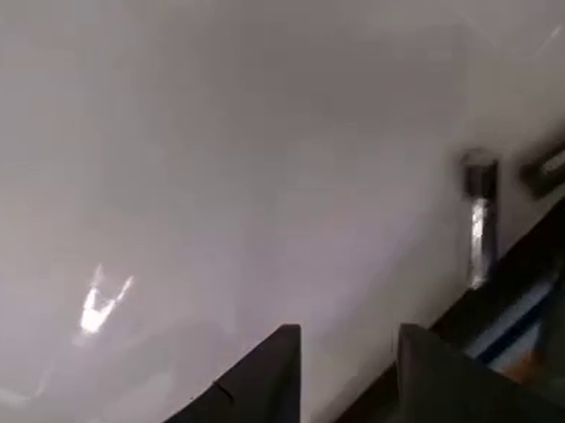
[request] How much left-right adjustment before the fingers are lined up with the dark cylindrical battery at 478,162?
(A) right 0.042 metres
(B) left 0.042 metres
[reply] (A) right 0.042 metres
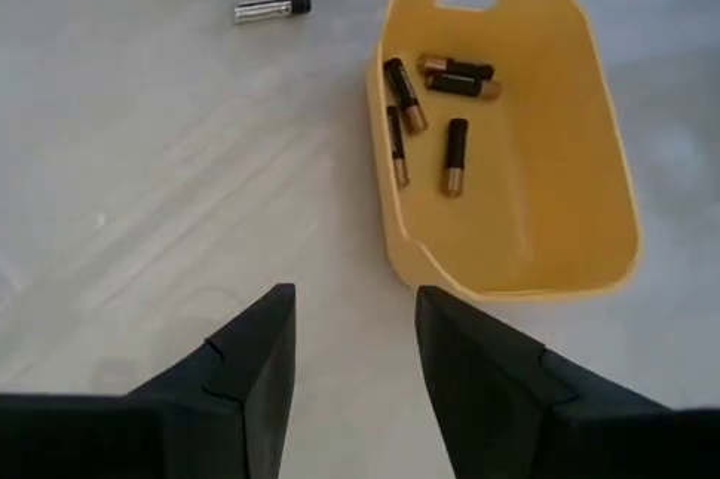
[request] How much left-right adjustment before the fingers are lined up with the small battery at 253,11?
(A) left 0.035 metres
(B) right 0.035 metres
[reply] (A) left 0.035 metres
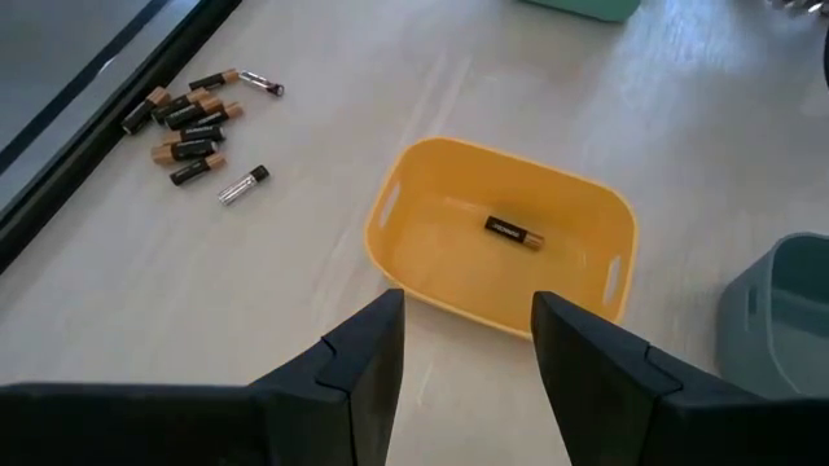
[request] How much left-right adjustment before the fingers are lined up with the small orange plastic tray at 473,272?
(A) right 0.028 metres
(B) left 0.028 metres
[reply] (A) right 0.028 metres
